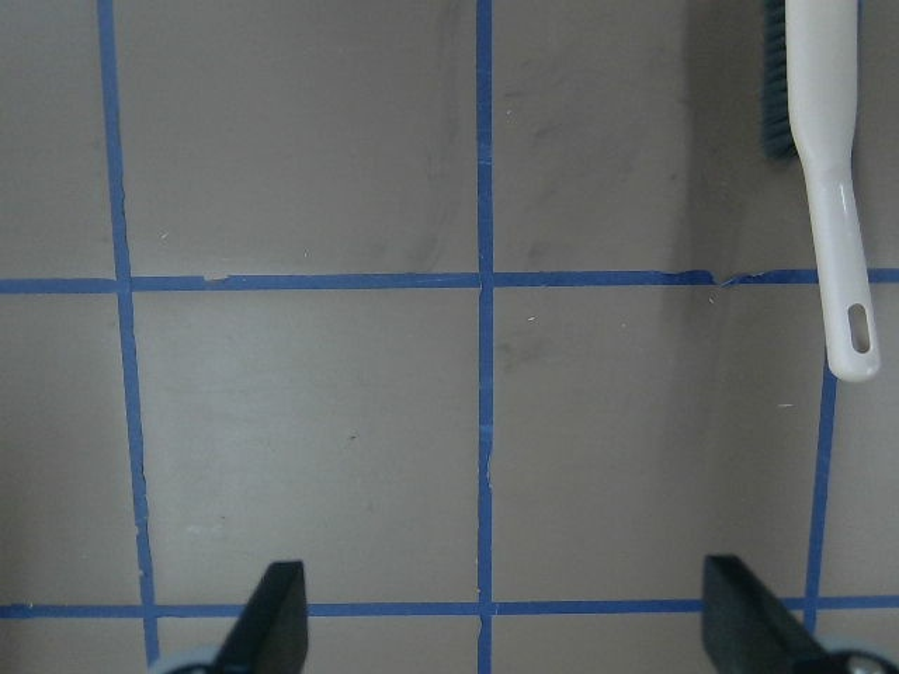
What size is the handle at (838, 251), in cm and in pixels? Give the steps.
Physical size ≈ 12.4 cm
Endpoints: (827, 168), (857, 381)
Size in pixels = √((857 − 827)² + (381 − 168)²) = 215 px
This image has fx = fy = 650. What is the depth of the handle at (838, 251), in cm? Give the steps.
Depth = focal length × physical size ÷ size in pixels = 650 × 12.4 ÷ 215 = 37.5 cm
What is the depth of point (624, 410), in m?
0.455
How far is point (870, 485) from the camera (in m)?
0.463
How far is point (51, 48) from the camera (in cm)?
41.6
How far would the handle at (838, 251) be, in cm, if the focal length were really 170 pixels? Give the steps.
Depth = focal length × physical size ÷ size in pixels = 170 × 12.4 ÷ 215 = 9.8 cm
